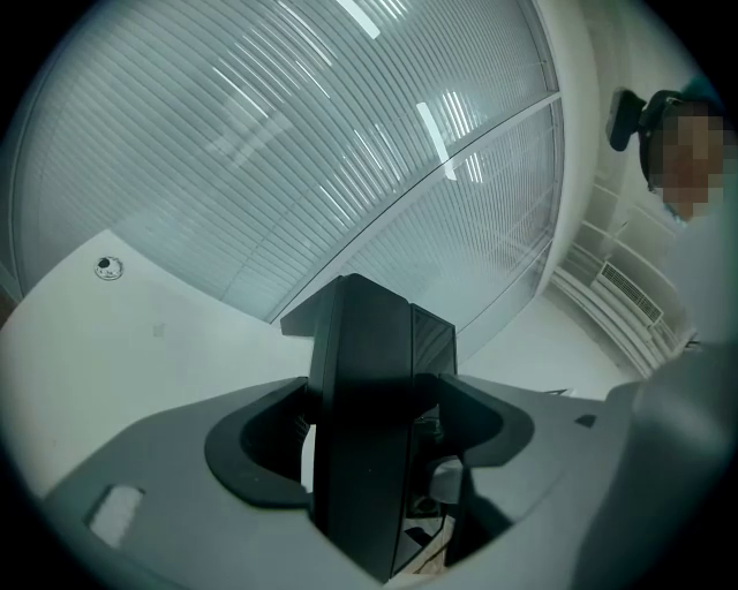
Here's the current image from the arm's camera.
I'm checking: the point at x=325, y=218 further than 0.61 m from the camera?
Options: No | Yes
No
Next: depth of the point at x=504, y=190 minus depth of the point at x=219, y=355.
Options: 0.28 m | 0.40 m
0.28 m
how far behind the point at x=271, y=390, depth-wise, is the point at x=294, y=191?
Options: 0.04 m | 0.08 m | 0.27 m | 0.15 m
0.27 m
